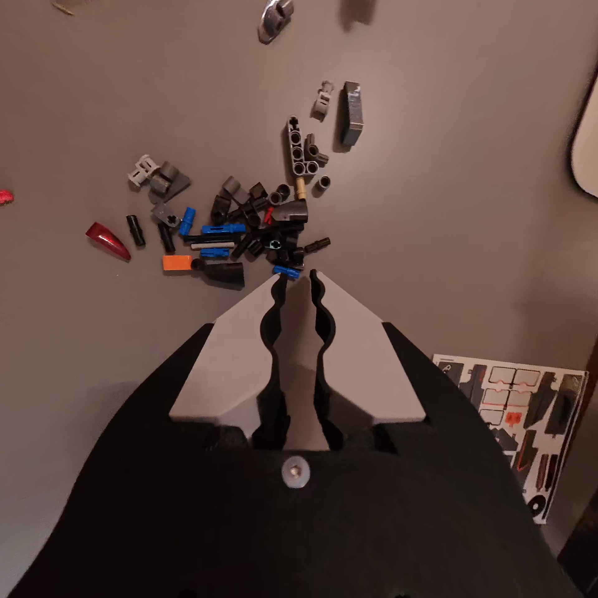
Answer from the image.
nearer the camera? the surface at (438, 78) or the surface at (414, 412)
The surface at (414, 412)
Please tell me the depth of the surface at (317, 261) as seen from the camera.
161 mm
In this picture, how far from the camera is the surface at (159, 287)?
146 mm
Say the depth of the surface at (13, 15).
116 mm
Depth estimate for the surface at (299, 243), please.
158 mm
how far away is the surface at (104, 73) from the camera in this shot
126 mm
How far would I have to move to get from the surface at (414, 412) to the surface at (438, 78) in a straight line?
200 mm
